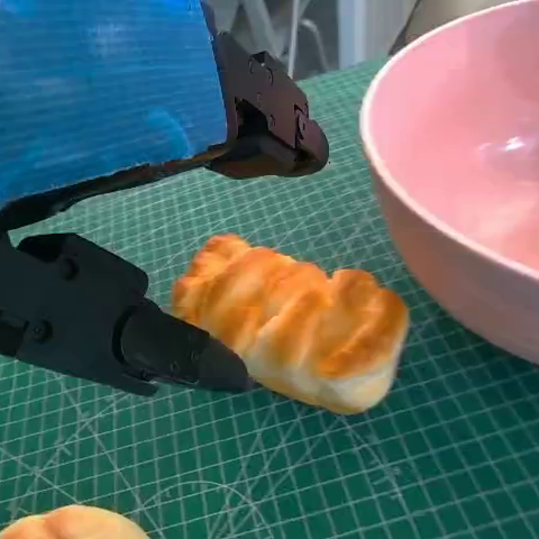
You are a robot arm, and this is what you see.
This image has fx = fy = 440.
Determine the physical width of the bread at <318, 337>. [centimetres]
Something like 5.8 centimetres.
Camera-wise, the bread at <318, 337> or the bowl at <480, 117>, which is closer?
The bread is closer.
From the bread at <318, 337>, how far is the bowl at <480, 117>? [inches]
My estimate is 6.1 inches.
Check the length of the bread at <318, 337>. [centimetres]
It's about 10.3 centimetres long.
